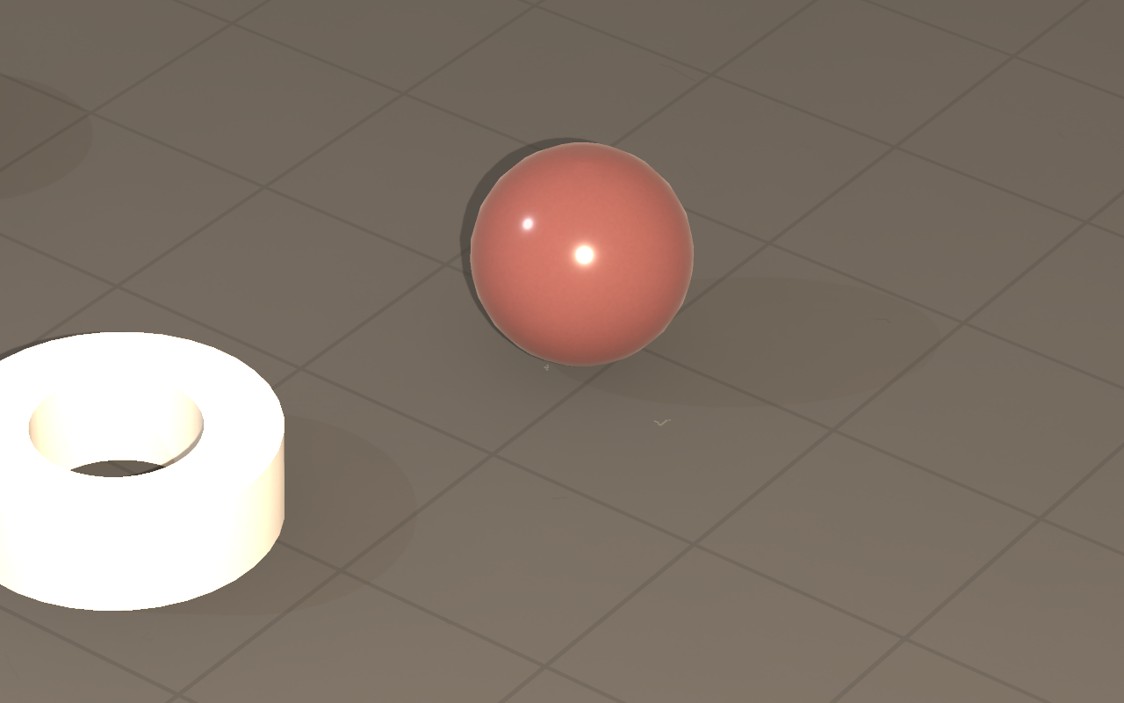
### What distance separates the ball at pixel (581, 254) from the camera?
Maybe 95.8 cm.

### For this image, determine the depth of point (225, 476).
Its depth is about 92.1 cm.

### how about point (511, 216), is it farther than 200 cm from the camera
no

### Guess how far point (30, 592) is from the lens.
Roughly 92.1 cm.

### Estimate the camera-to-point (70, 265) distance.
I'd say 101.1 cm.

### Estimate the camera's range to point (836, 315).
100.3 cm from the camera.

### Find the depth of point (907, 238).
The depth is 102.6 cm.

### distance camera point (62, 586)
Estimated at 91.7 cm.

